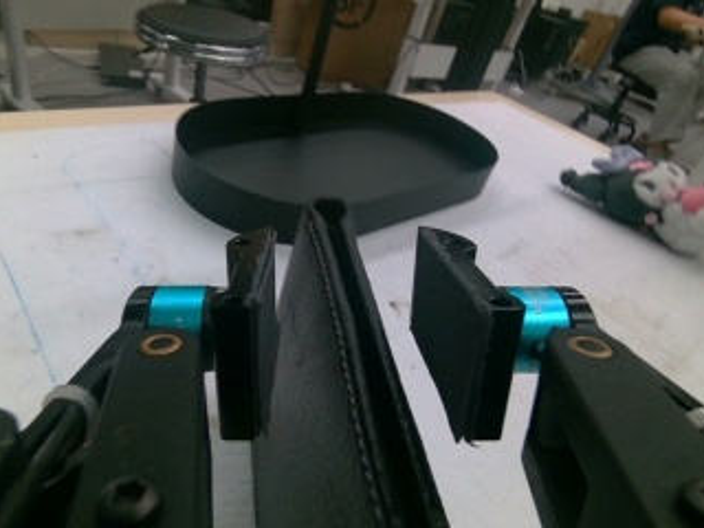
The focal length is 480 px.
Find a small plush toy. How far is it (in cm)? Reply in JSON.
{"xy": [641, 192], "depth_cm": 40.7}
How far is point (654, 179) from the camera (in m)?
0.408
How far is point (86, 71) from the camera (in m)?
2.043
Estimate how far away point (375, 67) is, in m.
2.509
